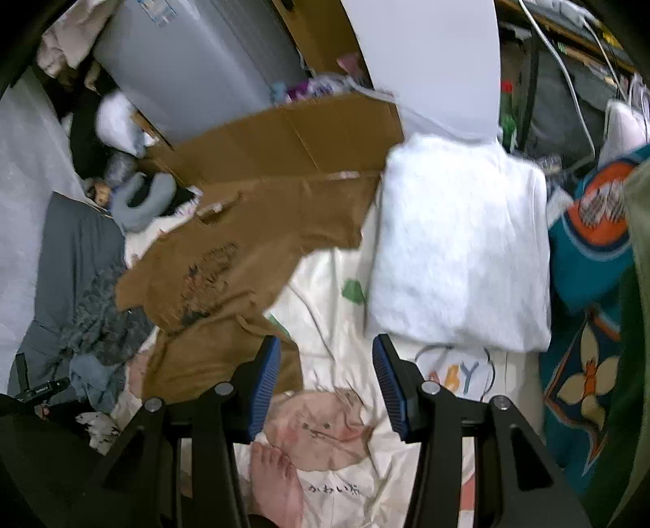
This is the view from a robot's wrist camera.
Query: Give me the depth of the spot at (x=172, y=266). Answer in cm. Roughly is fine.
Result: That's 62 centimeters.
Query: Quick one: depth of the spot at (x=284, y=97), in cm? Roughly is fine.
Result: Roughly 52 centimeters.
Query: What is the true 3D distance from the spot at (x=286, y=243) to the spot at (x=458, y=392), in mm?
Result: Close to 439 millimeters.
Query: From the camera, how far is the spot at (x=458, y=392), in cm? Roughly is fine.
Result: Approximately 32 centimeters.
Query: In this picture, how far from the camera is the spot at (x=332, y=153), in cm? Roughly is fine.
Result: That's 57 centimeters.
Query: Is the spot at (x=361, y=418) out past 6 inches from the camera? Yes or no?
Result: yes
